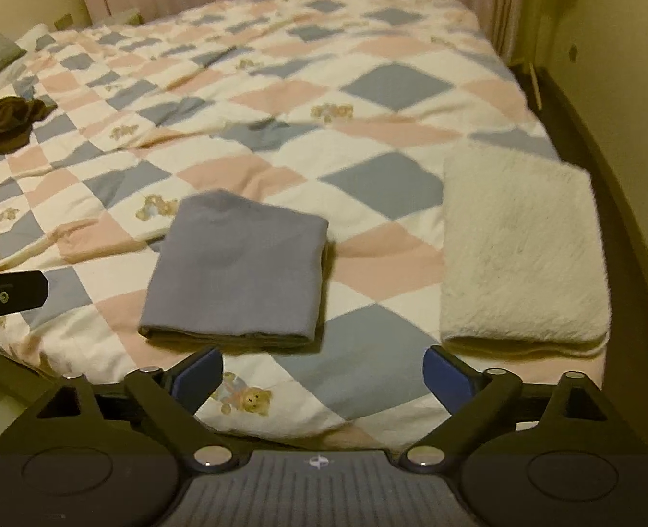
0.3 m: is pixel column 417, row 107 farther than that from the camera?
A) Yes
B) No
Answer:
A)
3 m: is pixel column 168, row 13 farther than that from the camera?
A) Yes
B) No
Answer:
B)
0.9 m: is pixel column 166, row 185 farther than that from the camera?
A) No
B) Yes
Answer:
A)
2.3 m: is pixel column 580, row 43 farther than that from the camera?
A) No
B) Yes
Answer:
A)
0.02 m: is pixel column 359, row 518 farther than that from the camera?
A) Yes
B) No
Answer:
A)
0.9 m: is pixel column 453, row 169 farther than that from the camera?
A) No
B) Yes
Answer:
A)
